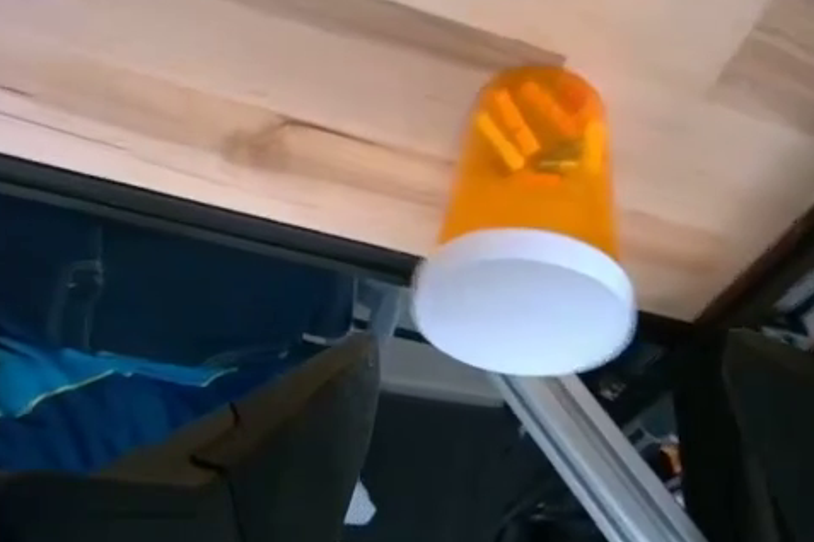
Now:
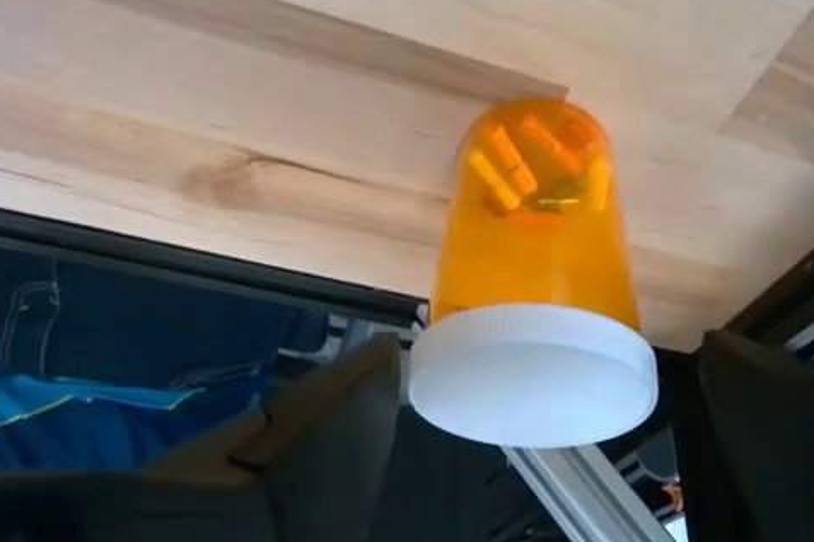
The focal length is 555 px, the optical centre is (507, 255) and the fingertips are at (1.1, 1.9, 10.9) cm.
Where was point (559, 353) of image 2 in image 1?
[545, 272]
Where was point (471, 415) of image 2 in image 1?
[472, 338]
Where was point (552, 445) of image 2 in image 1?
[537, 374]
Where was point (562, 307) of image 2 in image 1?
[547, 235]
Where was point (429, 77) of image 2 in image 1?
[440, 46]
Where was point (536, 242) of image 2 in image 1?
[538, 203]
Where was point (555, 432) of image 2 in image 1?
[542, 362]
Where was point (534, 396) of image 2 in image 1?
[526, 319]
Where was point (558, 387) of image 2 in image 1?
[546, 310]
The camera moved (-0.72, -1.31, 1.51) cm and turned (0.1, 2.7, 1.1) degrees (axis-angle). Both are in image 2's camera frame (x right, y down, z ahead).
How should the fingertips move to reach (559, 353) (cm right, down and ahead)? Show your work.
In image 1: (545, 272)
Lens distortion: small
With the camera's turn undone = (545, 272) rotated by (-0.1, -2.7, -1.1) degrees = (519, 272)
Parallax in y = 272 - 353 = -81 px
Pixels from centre = 272 - 255 = 17 px
Depth = (focal length * move down - pixels from centre * move ahead) / parallax = (555 * (-1.31) - 17 * 1.51) / (-81) = (-727.05 - 25.67) / (-81) = -752.72 / (-81) = 9.3 cm
Right of the camera = (x - centre x) * depth / focal length = (559 - 507) * 9.3 / 555 = 0.9 cm
Down from the camera = (y - centre y) * depth / focal length = (353 - 255) * 9.3 / 555 = 1.6 cm
From the fingertips = (right, down, depth) - fingertips = (0.9, 1.6, 9.3) - (1.1, 1.9, 10.9) = (-0.2, -0.3, -1.6) cm
Between the fingers? yes
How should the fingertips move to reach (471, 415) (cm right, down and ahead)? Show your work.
In image 1: (472, 338)
Lens distortion: small
With the camera's turn undone = (472, 338) rotated by (-0.1, -2.7, -1.1) degrees = (447, 340)
Parallax in y = 340 - 415 = -75 px
Pixels from centre = 340 - 255 = 85 px
Depth = (focal length * move down - pixels from centre * move ahead) / parallax = (555 * (-1.31) - 85 * 1.51) / (-75) = (-727.05 - 128.35) / (-75) = -855.4 / (-75) = 11.4 cm
Right of the camera = (x - centre x) * depth / focal length = (471 - 507) * 11.4 / 555 = -0.7 cm
Down from the camera = (y - centre y) * depth / focal length = (415 - 255) * 11.4 / 555 = 3.3 cm
From the fingertips = (right, down, depth) - fingertips = (-0.7, 3.3, 11.4) - (1.1, 1.9, 10.9) = (-1.8, 1.4, 0.5) cm
Between the fingers? maybe
